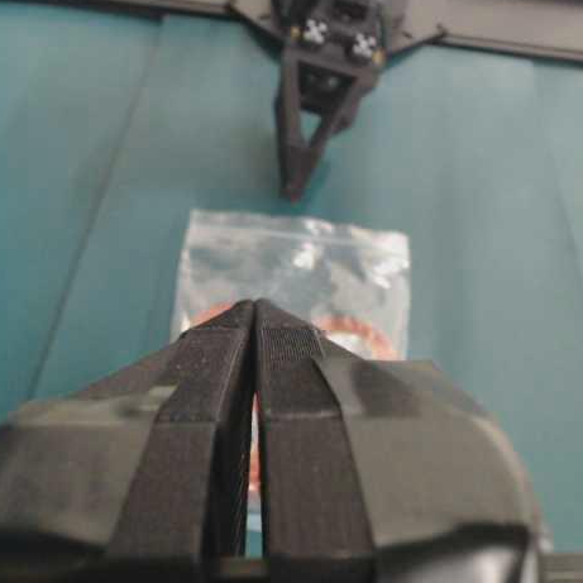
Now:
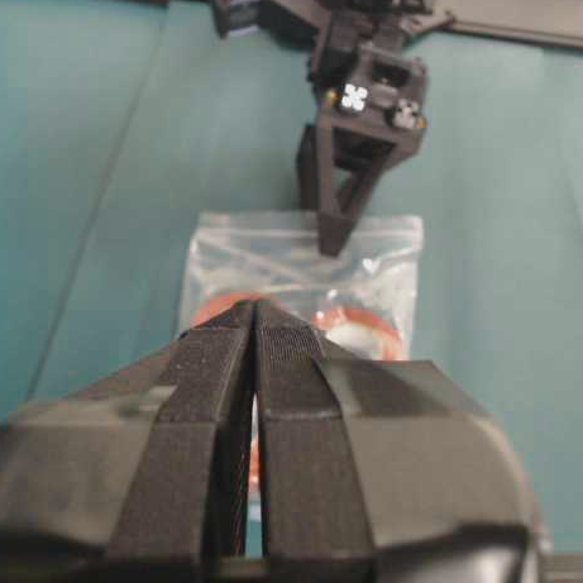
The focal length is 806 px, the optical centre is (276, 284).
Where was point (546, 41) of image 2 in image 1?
[537, 53]
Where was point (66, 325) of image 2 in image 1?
[62, 334]
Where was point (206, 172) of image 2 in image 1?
[201, 183]
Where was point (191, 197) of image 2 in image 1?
[186, 208]
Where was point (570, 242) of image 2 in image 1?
[561, 250]
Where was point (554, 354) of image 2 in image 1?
[545, 361]
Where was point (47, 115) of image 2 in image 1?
[43, 127]
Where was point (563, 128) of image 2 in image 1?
[553, 138]
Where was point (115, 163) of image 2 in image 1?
[111, 174]
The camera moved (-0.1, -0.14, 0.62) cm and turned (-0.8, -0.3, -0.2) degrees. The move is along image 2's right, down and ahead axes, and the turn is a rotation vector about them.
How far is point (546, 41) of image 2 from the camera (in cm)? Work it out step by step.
Match in image 1: (537, 53)
Lens distortion: small
With the camera's turn undone = (537, 53) rotated by (0.8, 0.3, 0.2) degrees = (544, 41)
Disparity in x = 544 - 546 = -2 px, too small to triangulate
Depth ~ 75.1 cm
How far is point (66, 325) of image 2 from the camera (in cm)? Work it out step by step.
Match in image 1: (62, 334)
Lens distortion: small
With the camera's turn undone = (62, 334) rotated by (0.8, 0.3, 0.2) degrees = (67, 322)
Disparity in y = 322 - 325 = -3 px, too small to triangulate
Depth ~ 46.7 cm
